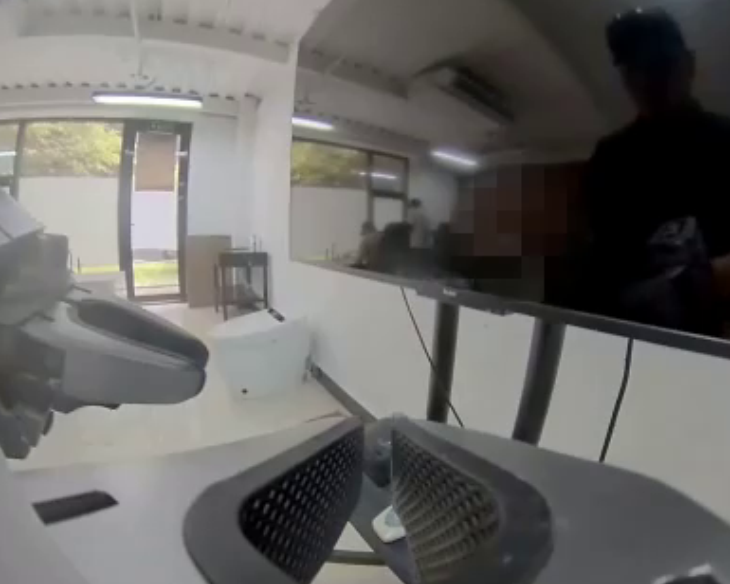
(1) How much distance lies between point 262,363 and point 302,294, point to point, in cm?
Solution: 67.6 cm.
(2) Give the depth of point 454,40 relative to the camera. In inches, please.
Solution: 11.3 in.
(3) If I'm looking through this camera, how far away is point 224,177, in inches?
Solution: 144.1 in.
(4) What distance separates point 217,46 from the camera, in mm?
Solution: 2009 mm.
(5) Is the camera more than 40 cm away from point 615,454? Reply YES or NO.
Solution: YES.
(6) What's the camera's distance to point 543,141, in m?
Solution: 0.227 m.
